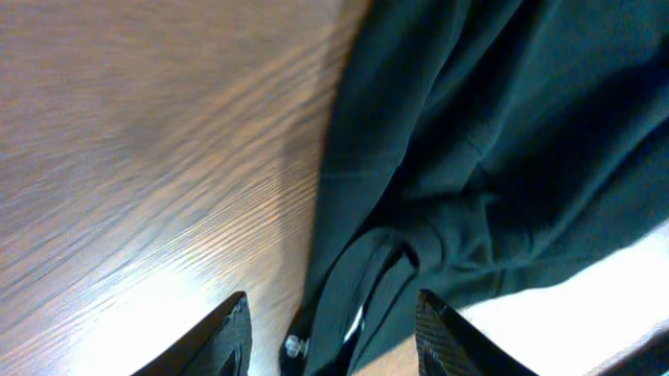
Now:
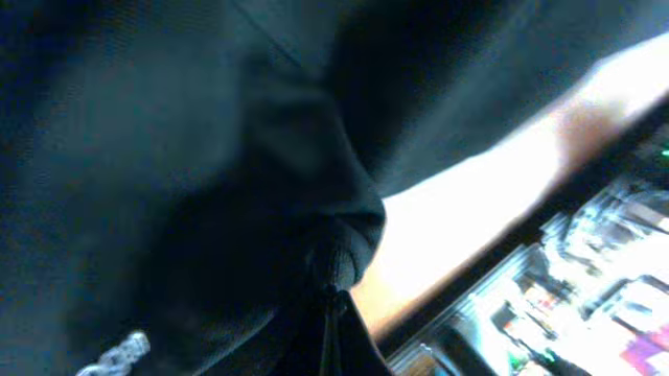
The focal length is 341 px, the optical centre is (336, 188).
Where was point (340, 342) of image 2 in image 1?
on the gripper
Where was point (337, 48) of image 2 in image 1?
[506, 173]
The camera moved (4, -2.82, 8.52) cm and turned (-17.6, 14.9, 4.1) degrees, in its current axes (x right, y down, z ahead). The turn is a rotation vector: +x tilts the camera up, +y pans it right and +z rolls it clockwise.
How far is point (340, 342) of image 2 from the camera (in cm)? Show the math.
Same point in image 1: it moves with the camera, so can't triangulate
Depth by eye ≈ 6.6 cm
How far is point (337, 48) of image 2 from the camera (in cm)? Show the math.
Same point in image 1: (506, 173)
Lens distortion: small
With the camera's turn undone = (506, 173) rotated by (17.6, -14.9, -4.1) degrees = (408, 60)
Parallax in x = 408 - 337 = 71 px
Pixels from centre = 408 - 336 = 72 px
Depth = (focal length * move right - pixels from centre * move ahead) / parallax = (341 * 4 - 72 * 8.52) / 71 = (1364 - 613.44) / 71 = 750.56 / 71 = 10.6 cm
